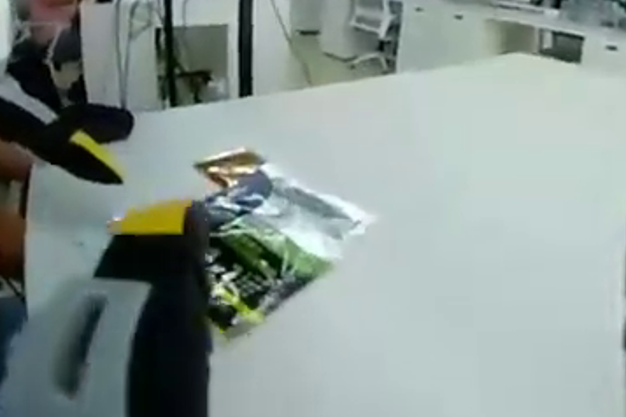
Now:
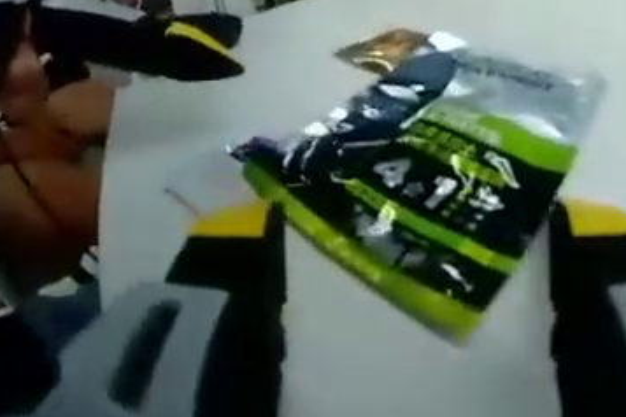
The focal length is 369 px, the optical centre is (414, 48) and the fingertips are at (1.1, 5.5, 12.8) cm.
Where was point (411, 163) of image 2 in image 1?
[220, 252]
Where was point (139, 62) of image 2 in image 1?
[49, 156]
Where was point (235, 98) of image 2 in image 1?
[114, 197]
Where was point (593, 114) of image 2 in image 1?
[358, 242]
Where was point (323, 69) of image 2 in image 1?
[183, 176]
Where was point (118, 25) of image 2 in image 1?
[36, 123]
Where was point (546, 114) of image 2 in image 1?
[322, 237]
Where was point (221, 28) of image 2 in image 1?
[115, 125]
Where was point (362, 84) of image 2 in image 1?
[204, 194]
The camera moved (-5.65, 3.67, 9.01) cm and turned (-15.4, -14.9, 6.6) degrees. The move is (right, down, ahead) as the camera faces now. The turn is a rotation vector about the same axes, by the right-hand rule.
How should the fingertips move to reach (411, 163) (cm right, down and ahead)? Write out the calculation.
In image 1: (220, 252)
Lens distortion: too large to triangulate
Depth by eye ≈ 15.7 cm
Right of the camera ≈ -0.1 cm
Down from the camera ≈ 5.1 cm
Offset = (right, down, depth) - fingertips = (-0.1, 5.1, 15.7) - (1.1, 5.5, 12.8) = (-1.2, -0.4, 2.9) cm
Would closing now pinch that exact spot? no
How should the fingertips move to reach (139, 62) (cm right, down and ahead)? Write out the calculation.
In image 1: (49, 156)
Lens distortion: too large to triangulate
Depth by eye ≈ 15.8 cm
Right of the camera ≈ -14.8 cm
Down from the camera ≈ 0.7 cm
Offset = (right, down, depth) - fingertips = (-14.8, 0.7, 15.8) - (1.1, 5.5, 12.8) = (-15.9, -4.8, 3.0) cm
Would closing now pinch that exact spot? no
